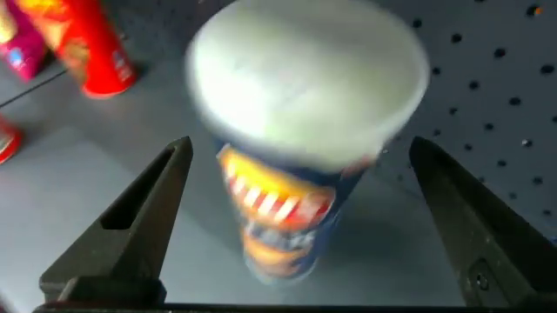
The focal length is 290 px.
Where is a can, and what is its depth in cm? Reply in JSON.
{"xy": [70, 22], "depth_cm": 27.8}
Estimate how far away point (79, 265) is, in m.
0.07
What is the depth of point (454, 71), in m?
0.20
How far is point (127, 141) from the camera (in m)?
0.32
